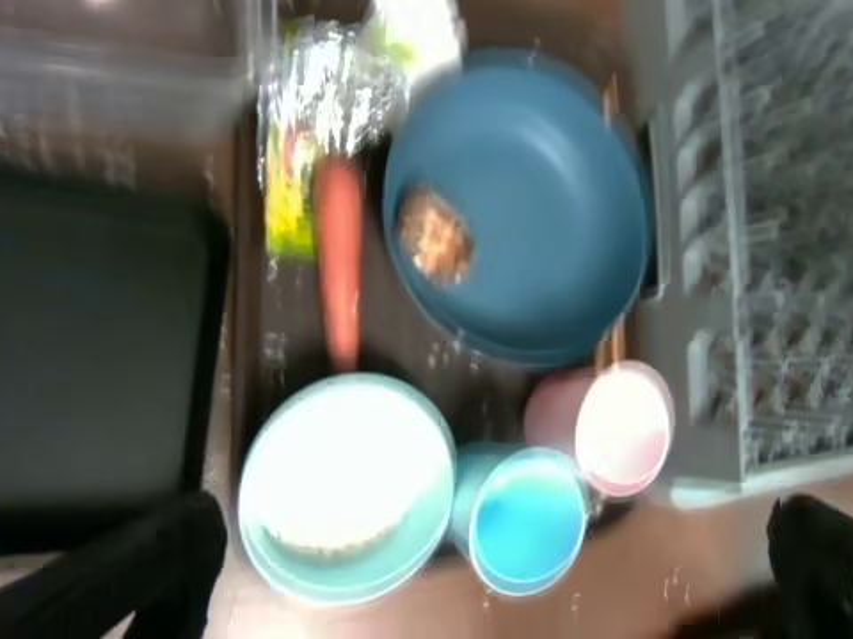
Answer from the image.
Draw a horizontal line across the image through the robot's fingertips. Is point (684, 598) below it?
yes
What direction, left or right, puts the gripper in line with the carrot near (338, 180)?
left
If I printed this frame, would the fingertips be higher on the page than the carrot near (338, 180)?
no
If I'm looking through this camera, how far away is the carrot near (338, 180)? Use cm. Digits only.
34.7
